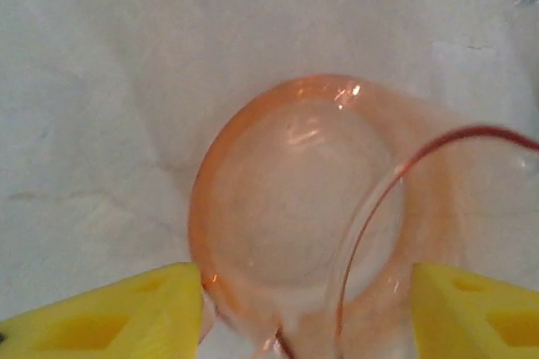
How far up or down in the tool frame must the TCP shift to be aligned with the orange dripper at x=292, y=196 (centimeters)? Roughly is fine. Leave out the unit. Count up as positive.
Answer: -3
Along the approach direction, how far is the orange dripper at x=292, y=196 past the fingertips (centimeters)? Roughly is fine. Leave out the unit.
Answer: 8
